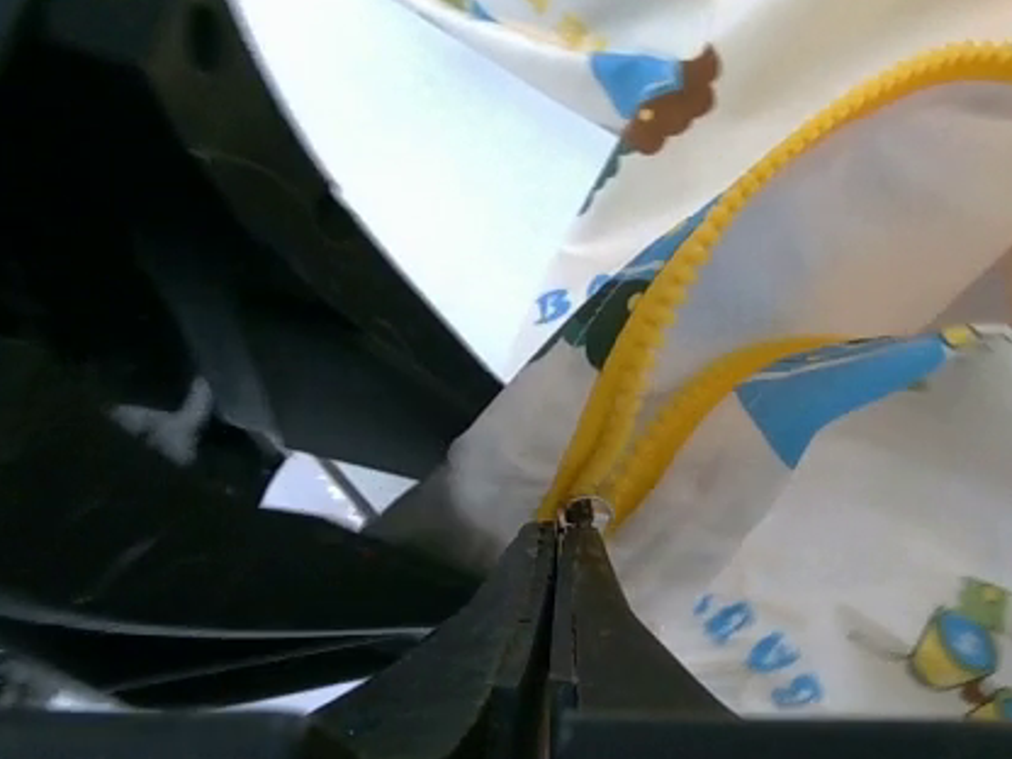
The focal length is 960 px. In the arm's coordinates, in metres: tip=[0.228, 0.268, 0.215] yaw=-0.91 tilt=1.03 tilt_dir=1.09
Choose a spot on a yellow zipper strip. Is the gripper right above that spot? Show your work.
Yellow zipper strip: at (594, 468)
Going straight down, the gripper lands at: (644, 534)
Gap right in the picture: about -0.001 m
Gap up in the picture: about 0.012 m
Picture right, in the arm's axes = (cos(yaw), sin(yaw)) = (cos(-0.91), sin(-0.91)) = (0.614, -0.790)
Picture up, in the arm's axes = (-sin(yaw), cos(yaw)) = (0.790, 0.614)
Move = gap right * picture right + gap up * picture up = -0.001 * (0.614, -0.790) + 0.012 * (0.790, 0.614) = (0.009, 0.008) m
New position = tip + move = (0.228, 0.268) + (0.009, 0.008) = (0.237, 0.276) m
Length of the move = sqrt(0.009^2 + 0.008^2) = 0.012 m
Lined up (within 0.02 m)? 0.012 < 0.02, so yes
